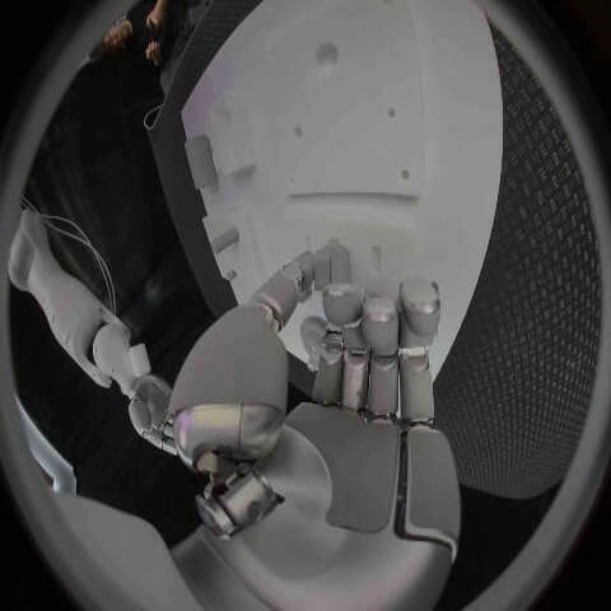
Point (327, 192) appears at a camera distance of 0.126 m.
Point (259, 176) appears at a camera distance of 0.157 m.
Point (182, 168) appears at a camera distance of 0.253 m.
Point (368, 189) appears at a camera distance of 0.100 m.
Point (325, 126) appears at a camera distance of 0.093 m.
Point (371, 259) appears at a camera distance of 0.125 m.
